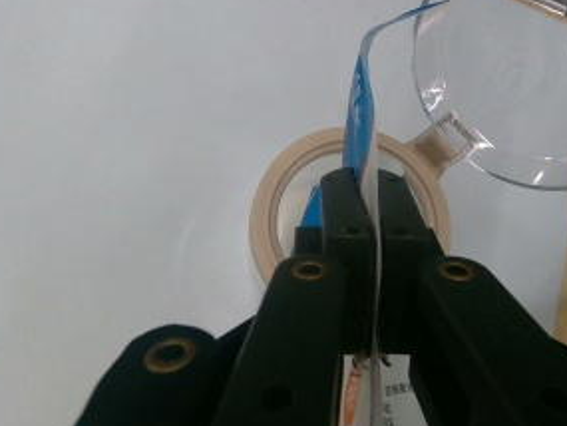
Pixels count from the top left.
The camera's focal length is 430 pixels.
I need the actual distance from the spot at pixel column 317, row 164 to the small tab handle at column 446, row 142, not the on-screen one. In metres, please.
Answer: ~0.052 metres
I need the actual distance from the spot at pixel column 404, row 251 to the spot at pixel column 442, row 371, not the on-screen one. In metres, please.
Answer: ~0.027 metres
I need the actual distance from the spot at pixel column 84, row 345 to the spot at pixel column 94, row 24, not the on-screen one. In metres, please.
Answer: ~0.186 metres
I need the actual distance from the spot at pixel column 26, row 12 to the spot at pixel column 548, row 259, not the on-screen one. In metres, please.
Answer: ~0.358 metres
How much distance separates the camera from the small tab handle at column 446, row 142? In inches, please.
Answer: It's roughly 6.4 inches from the lens.
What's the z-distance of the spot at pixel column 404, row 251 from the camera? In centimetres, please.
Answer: The spot at pixel column 404, row 251 sits about 8.7 centimetres away.
